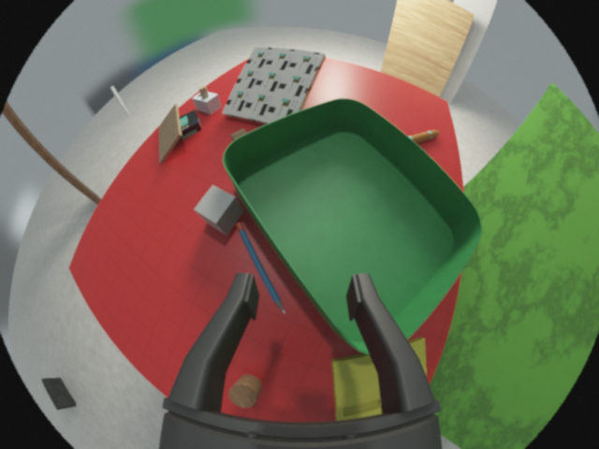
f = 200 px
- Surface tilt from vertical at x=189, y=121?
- about 89 degrees
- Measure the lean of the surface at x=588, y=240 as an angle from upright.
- about 0 degrees
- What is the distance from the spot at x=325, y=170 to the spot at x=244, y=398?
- about 13 in
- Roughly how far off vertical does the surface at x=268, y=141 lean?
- about 0 degrees
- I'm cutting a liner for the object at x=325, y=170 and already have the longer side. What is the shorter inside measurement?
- about 10 in
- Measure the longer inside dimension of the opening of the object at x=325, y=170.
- about 12 in
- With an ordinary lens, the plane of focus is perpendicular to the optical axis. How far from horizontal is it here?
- about 23 degrees
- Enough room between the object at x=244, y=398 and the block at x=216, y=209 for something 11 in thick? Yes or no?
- no
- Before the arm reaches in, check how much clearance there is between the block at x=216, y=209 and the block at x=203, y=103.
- about 10 in
